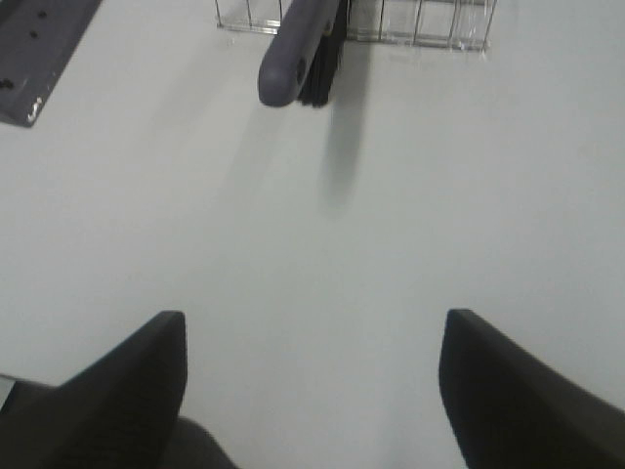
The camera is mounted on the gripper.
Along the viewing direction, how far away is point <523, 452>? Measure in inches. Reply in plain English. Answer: Seen from the camera, point <523, 452> lies at a depth of 3.2 inches.
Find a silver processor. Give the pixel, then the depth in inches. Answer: I can't find the silver processor in this picture.
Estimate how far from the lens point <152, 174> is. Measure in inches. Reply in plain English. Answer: Seen from the camera, point <152, 174> lies at a depth of 17.7 inches.
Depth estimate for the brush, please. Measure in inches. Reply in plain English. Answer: From the viewpoint of this photo, the brush is 12.6 inches away.
